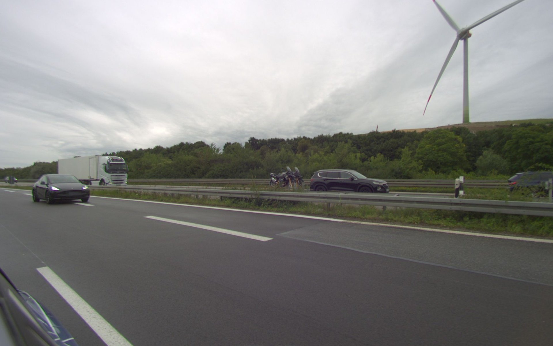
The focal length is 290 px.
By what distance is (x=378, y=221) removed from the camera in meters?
8.48

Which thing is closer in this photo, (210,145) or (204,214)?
(204,214)

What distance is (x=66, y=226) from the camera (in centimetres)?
867

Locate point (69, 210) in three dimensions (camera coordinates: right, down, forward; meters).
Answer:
(-9.23, 1.68, 13.08)

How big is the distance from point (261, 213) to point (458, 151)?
190 feet

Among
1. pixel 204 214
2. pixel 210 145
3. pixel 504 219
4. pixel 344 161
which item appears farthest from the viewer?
pixel 210 145

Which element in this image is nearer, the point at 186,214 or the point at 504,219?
the point at 504,219

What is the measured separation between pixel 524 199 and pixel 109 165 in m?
40.0

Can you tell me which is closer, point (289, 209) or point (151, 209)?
point (289, 209)

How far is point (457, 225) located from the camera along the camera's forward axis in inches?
291

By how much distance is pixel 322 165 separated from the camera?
3124 centimetres

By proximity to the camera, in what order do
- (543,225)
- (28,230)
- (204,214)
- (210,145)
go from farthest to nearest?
(210,145) > (204,214) > (28,230) > (543,225)

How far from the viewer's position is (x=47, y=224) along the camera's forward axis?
914cm

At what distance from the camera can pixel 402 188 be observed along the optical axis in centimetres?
2187

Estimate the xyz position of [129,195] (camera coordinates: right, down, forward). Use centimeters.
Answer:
(-938, 152, 1887)

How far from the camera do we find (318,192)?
1194cm

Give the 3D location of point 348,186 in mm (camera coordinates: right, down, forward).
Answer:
(4446, 816, 16682)

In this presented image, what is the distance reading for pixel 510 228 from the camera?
6.74 m

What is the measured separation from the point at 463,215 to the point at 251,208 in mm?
7274

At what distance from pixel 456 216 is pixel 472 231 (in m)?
0.89

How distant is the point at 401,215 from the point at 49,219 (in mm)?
11842

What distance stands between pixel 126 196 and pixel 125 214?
853 centimetres

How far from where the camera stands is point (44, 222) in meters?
9.63
